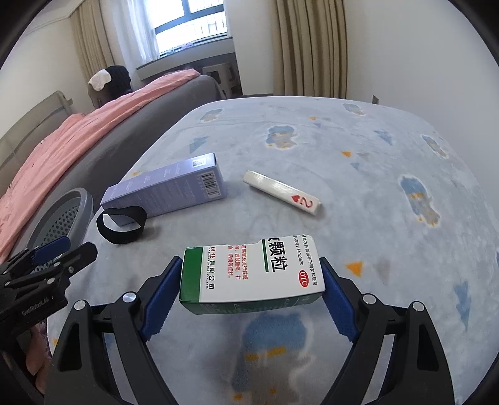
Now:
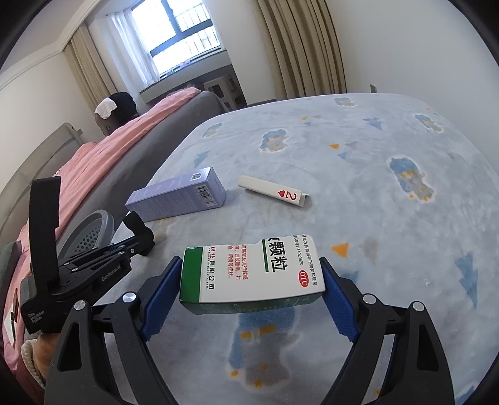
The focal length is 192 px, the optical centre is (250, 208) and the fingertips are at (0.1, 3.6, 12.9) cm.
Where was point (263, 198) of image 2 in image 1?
[271, 199]
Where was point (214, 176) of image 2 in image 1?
[217, 165]
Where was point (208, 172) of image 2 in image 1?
[213, 158]
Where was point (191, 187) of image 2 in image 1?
[194, 175]
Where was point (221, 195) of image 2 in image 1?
[223, 189]
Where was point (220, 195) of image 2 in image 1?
[223, 187]
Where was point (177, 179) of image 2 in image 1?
[173, 167]
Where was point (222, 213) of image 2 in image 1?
[222, 211]
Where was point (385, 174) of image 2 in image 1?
[397, 193]
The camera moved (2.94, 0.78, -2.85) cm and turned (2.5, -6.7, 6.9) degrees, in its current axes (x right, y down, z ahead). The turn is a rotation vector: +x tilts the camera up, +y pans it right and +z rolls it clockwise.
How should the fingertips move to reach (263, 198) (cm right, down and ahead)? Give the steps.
Same point in image 1: (271, 199)
Lens distortion: small
With the camera's turn undone = (271, 199) rotated by (-2.5, 6.7, -6.9) degrees = (293, 203)
Parallax in x = 293 - 263 = 30 px
Pixels from centre = 293 - 250 = 43 px
Depth = (focal length * move right - pixels from centre * move ahead) / parallax = (192 * 2.94 - 43 * (-2.85)) / 30 = (564.48 - (-122.55)) / 30 = 687.03 / 30 = 22.9 cm
Right of the camera = (x - centre x) * depth / focal length = (263 - 250) * 22.9 / 192 = 1.6 cm
Down from the camera = (y - centre y) * depth / focal length = (198 - 208) * 22.9 / 192 = -1.2 cm
From the fingertips = (right, down, depth) - fingertips = (1.6, -1.2, 22.9) - (0.1, 3.6, 12.9) = (1.5, -4.8, 10.0) cm
If I closed now, would that point be between the fingertips? no
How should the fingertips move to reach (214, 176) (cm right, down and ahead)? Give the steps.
Same point in image 1: (217, 165)
Lens distortion: small
With the camera's turn undone = (217, 165) rotated by (-2.5, 6.7, -6.9) degrees = (236, 177)
Parallax in x = 236 - 214 = 22 px
Pixels from centre = 236 - 250 = -14 px
Depth = (focal length * move right - pixels from centre * move ahead) / parallax = (192 * 2.94 - (-14) * (-2.85)) / 22 = (564.48 - 39.9) / 22 = 524.58 / 22 = 23.8 cm
Right of the camera = (x - centre x) * depth / focal length = (214 - 250) * 23.8 / 192 = -4.5 cm
Down from the camera = (y - centre y) * depth / focal length = (176 - 208) * 23.8 / 192 = -4.0 cm
From the fingertips = (right, down, depth) - fingertips = (-4.5, -4.0, 23.8) - (0.1, 3.6, 12.9) = (-4.6, -7.6, 10.9) cm
If I closed now, would that point be between the fingertips? no
